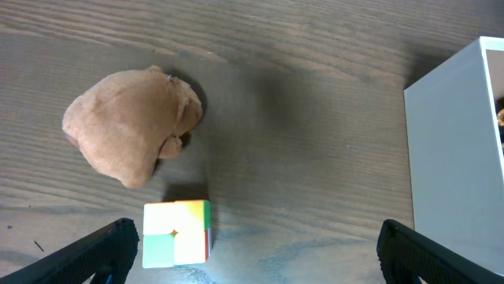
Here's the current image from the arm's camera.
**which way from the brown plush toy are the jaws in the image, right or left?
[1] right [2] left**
1

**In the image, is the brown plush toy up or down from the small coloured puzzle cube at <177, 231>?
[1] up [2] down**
1

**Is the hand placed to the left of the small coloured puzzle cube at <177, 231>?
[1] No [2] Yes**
1

